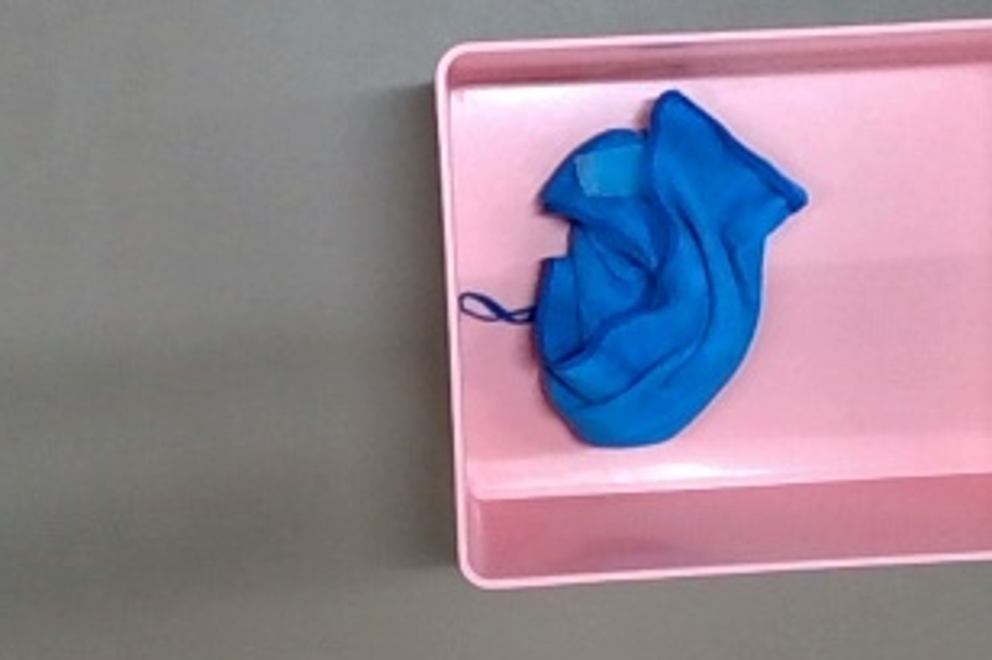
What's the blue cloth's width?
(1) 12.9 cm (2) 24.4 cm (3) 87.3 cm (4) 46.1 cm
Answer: 1
